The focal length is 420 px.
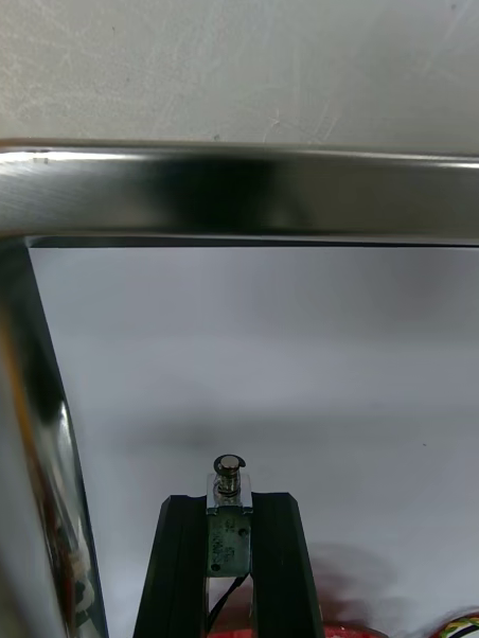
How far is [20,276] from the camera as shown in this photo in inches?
3.15

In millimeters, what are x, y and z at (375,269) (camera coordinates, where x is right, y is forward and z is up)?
(30, 91, 11)

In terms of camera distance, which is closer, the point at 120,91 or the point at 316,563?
the point at 120,91

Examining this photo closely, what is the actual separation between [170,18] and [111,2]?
1.0cm

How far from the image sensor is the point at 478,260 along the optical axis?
92 mm

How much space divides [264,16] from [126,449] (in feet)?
0.334

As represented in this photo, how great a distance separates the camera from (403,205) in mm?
60

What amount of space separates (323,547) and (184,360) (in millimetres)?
86

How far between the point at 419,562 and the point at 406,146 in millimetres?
137

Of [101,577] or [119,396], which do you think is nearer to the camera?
[119,396]

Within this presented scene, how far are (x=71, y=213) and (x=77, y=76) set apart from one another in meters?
0.035

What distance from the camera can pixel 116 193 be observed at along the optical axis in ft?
0.184

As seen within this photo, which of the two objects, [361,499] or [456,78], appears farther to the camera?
[361,499]

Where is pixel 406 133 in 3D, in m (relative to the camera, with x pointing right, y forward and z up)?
(0.034, 0.084, 0.038)

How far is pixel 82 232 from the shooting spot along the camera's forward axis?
59 mm

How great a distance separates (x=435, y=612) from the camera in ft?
0.525

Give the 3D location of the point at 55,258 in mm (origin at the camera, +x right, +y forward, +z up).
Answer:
(-36, 81, 12)

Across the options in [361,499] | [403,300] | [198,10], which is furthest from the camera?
[361,499]

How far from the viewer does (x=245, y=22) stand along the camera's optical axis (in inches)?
2.88

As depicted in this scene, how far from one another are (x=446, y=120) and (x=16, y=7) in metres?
0.083

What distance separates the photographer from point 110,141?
5.5 centimetres

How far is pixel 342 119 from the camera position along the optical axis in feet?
0.268

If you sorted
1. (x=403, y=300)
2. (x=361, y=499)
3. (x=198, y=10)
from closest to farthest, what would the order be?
(x=198, y=10) → (x=403, y=300) → (x=361, y=499)
